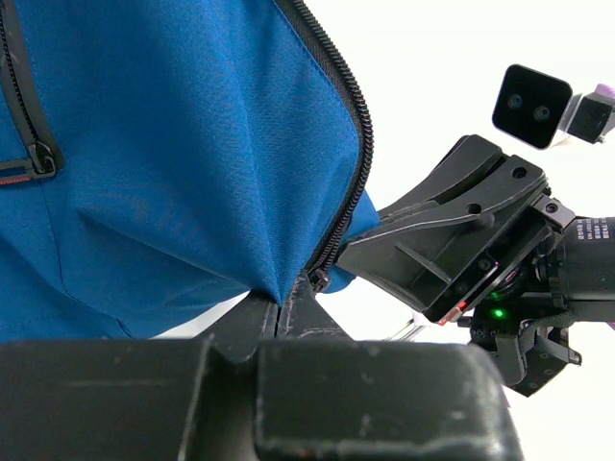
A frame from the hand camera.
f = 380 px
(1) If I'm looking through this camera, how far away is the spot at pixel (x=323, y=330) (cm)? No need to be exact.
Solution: 8
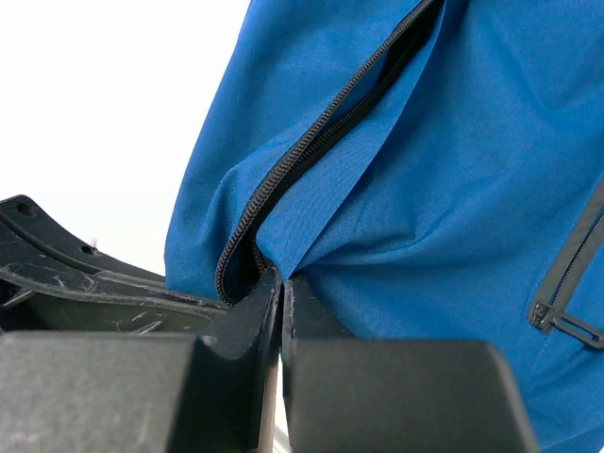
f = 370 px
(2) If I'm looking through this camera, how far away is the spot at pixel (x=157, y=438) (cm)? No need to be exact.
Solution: 3
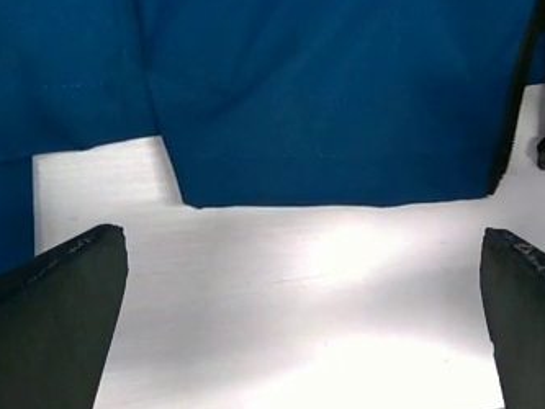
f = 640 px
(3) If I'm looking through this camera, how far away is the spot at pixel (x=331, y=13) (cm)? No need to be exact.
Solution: 24
